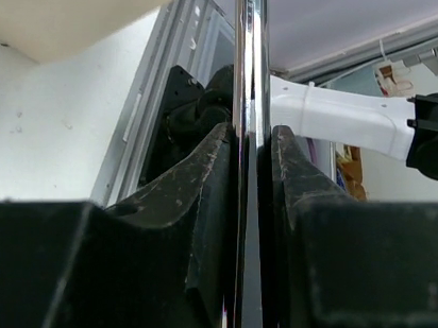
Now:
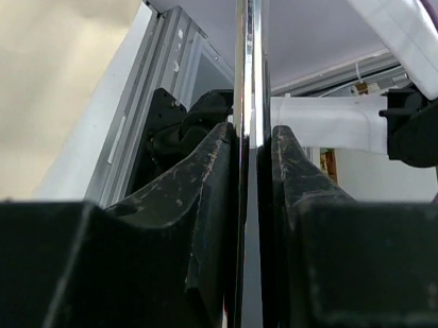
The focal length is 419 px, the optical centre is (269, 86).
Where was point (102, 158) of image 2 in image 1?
[117, 136]
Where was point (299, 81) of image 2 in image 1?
[320, 59]
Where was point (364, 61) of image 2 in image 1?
[388, 37]
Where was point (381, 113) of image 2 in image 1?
moved
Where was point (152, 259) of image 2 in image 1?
on the gripper
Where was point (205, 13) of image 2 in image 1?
out of view
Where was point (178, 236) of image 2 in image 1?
on the gripper
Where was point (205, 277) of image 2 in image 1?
on the gripper
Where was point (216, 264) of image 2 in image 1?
on the gripper
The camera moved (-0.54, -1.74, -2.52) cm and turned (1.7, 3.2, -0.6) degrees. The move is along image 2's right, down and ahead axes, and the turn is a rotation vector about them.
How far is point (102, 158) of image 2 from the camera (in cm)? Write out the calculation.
Match in image 1: (117, 136)
Lens distortion: small
Without the rotation = (117, 136) rotated by (-1.7, -3.2, 0.6) degrees = (89, 148)
Disparity in x = 89 − 102 = -13 px
Pixels from centre = 89 − 269 = -180 px
Depth = (focal length × move right − pixels from centre × move ahead) / disparity = (419 × (-0.54) − (-180) × (-2.52)) / (-13) = (-226.26 − 453.6) / (-13) = -679.86 / (-13) = 52.3 cm
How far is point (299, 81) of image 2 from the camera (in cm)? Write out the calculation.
Match in image 1: (320, 59)
Lens distortion: small
Without the rotation = (320, 59) rotated by (-1.7, -3.2, 0.6) degrees = (297, 72)
Disparity in y = 72 − 81 = -9 px, too small to triangulate
Depth ≈ 90.0 cm
